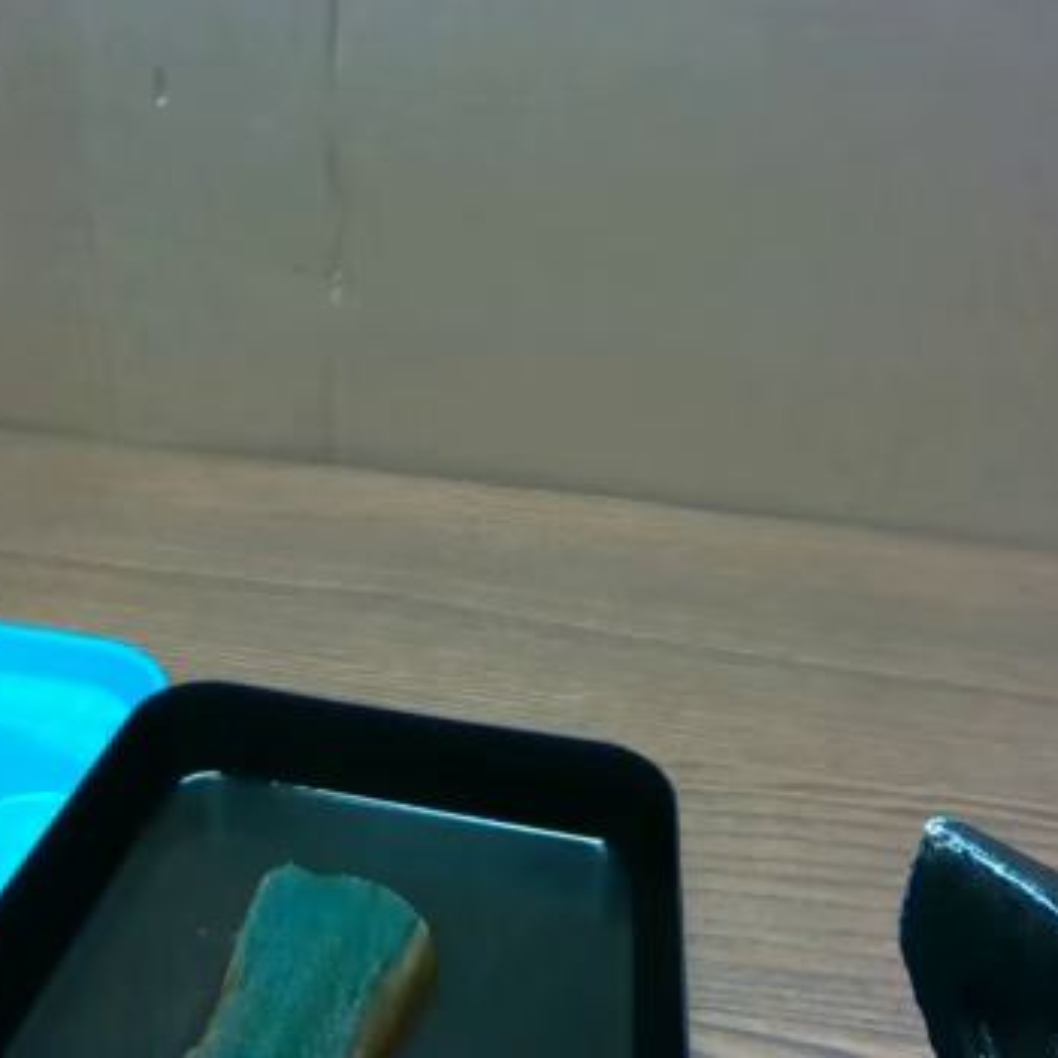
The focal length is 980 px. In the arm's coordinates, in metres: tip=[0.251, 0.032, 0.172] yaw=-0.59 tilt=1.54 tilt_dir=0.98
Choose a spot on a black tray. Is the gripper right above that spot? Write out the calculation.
Black tray: pixel (503, 820)
Going straight down, the gripper lands: below the picture
Error right in the picture ≈ 0.036 m
Error up in the picture ≈ 0.196 m
Picture right, in the arm's axes = (cos(yaw), sin(yaw)) = (cos(-0.59), sin(-0.59)) = (0.831, -0.556)
Picture up, in the arm's axes = (-sin(yaw), cos(yaw)) = (0.556, 0.831)
Move = error right × picture right + error up × picture up = 0.036 × (0.831, -0.556) + 0.196 × (0.556, 0.831) = (0.139, 0.143) m
Target = tip + move = (0.251, 0.032) + (0.139, 0.143) = (0.390, 0.175) m
Length of the move = √(0.139² + 0.143²) = 0.199 m
Lined up (within 0.02 m)? 0.199 ≥ 0.02, so no
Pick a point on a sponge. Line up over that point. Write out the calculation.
Sponge: pixel (334, 965)
Going straight down, the gripper lands: below the picture
Error right in the picture ≈ -0.017 m
Error up in the picture ≈ 0.111 m
Picture right, in the arm's axes = (cos(yaw), sin(yaw)) = (cos(-0.59), sin(-0.59)) = (0.831, -0.556)
Picture up, in the arm's axes = (-sin(yaw), cos(yaw)) = (0.556, 0.831)
Move = error right × picture right + error up × picture up = -0.017 × (0.831, -0.556) + 0.111 × (0.556, 0.831) = (0.048, 0.102) m
Target = tip + move = (0.251, 0.032) + (0.048, 0.102) = (0.299, 0.134) m
Length of the move = √(0.048² + 0.102²) = 0.113 m
Lined up already (within 0.02 m)? 0.113 ≥ 0.02, so no
